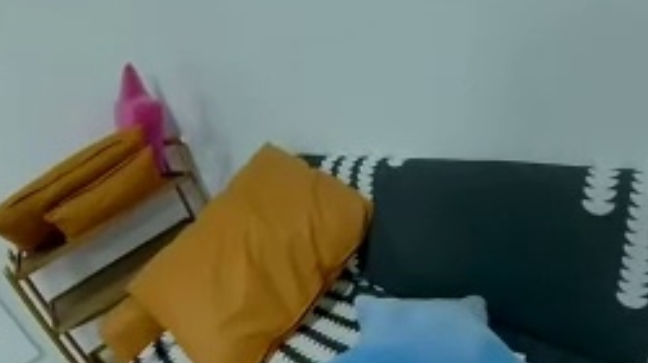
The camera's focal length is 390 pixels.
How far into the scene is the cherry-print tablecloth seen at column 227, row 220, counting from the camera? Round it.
Cherry-print tablecloth not found
